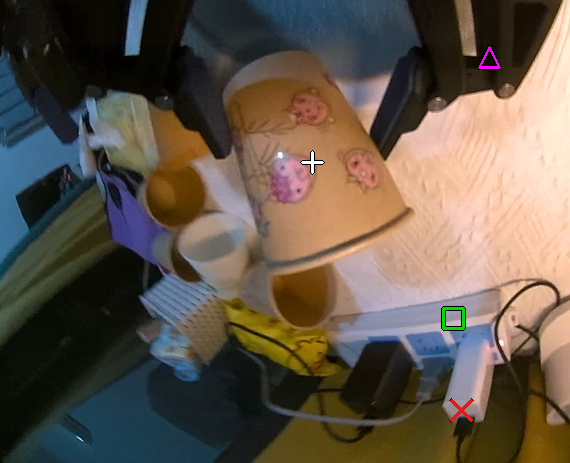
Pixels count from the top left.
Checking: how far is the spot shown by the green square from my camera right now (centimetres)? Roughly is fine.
15 cm

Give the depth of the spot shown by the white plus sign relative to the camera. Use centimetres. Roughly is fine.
8 cm

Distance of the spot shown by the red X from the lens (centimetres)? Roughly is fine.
11 cm

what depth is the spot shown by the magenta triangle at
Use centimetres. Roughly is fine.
5 cm

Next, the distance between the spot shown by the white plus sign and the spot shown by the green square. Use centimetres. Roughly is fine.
16 cm

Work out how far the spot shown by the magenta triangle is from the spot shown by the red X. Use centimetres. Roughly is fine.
20 cm

